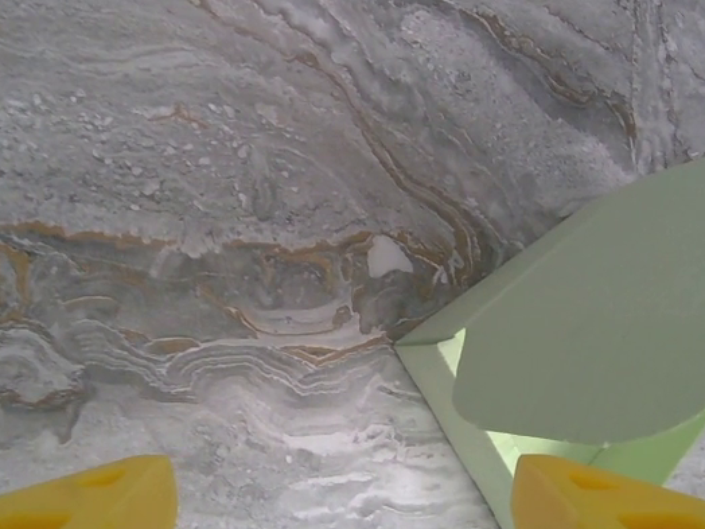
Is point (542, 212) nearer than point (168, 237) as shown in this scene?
No

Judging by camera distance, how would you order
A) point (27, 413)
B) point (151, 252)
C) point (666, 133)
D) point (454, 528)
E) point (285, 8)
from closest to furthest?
1. point (27, 413)
2. point (151, 252)
3. point (454, 528)
4. point (285, 8)
5. point (666, 133)

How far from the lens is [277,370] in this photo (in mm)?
190

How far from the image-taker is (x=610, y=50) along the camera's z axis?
1.095 feet

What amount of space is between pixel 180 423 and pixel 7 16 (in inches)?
5.84

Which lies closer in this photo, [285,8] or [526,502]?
[526,502]

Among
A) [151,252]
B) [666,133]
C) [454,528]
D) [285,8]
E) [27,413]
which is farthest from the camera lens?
[666,133]

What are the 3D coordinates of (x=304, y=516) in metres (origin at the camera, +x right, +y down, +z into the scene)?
(-0.017, 0.089, 0.182)

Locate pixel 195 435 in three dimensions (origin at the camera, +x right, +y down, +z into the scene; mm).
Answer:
(-52, 57, 172)

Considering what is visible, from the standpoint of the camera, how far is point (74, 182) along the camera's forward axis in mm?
173

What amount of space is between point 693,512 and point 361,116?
0.20 m

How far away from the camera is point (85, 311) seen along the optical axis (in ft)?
0.54

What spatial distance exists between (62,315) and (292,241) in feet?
0.28

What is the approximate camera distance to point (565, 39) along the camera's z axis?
31.5 cm

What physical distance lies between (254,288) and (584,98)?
0.23 meters

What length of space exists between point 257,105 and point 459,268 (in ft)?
0.37

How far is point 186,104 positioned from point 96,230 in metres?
0.06

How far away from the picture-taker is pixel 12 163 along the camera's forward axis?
166mm

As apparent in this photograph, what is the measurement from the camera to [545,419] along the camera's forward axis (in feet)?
0.40

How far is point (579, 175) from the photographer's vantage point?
0.29 meters

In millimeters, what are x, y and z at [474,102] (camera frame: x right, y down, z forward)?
(61, -80, 268)

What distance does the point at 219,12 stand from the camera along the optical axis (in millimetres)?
213

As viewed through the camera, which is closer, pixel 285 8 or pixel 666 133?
pixel 285 8
